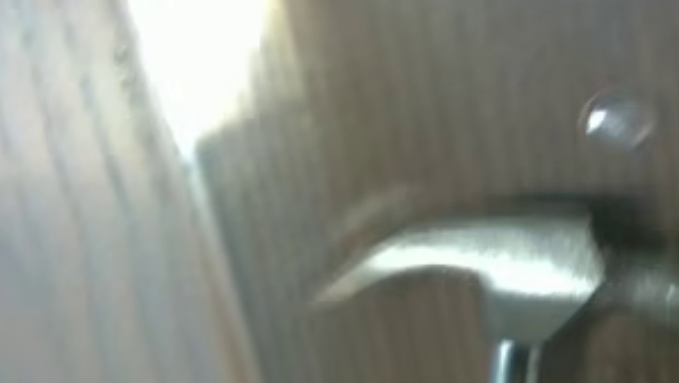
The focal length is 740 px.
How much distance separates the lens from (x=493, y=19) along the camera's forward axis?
0.124 metres

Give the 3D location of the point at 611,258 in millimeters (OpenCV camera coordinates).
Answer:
(48, 12, 125)

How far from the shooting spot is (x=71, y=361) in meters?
0.167

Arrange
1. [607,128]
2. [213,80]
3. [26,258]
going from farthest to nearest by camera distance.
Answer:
[26,258] → [213,80] → [607,128]

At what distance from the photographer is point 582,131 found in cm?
12.3

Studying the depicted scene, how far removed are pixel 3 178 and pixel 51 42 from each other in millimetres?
30

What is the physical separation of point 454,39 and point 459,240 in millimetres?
35

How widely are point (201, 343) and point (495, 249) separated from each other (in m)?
0.065

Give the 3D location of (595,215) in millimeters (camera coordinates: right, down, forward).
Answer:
(45, 4, 125)

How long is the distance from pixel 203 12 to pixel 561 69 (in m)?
0.064

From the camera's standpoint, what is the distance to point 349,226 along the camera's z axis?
0.459ft

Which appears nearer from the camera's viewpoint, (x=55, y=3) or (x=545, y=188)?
(x=545, y=188)

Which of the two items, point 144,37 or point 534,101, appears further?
point 144,37

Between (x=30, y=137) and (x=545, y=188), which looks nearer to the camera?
(x=545, y=188)

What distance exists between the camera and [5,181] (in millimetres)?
162

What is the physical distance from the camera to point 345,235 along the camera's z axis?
14.1 centimetres

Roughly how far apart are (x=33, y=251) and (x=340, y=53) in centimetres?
7.8

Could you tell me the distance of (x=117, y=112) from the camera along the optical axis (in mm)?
150

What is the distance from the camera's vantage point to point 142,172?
15.1cm

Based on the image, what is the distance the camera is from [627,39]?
0.384 feet

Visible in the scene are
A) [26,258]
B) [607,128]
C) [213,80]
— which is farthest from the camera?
[26,258]

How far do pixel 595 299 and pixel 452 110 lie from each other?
0.043 m

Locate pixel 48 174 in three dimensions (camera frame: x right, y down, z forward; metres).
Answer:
(-0.056, -0.003, 0.158)
